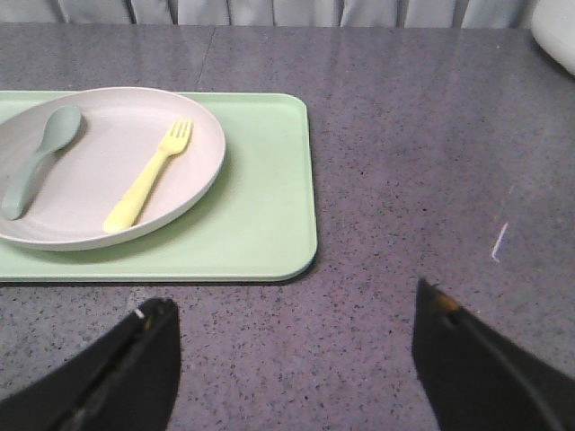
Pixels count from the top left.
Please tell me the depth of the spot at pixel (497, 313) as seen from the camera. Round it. The camera is 0.31 m from the spot at pixel (497, 313).
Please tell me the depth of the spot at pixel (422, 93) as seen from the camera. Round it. The camera is 0.53 m from the spot at pixel (422, 93).
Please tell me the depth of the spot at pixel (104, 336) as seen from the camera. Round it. The camera is 0.09 m from the spot at pixel (104, 336).
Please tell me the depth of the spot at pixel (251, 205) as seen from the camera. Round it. The camera is 0.39 m from the spot at pixel (251, 205).
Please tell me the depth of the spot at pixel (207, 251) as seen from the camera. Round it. The camera is 0.35 m from the spot at pixel (207, 251).
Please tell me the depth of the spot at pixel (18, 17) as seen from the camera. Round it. The camera is 0.69 m from the spot at pixel (18, 17).
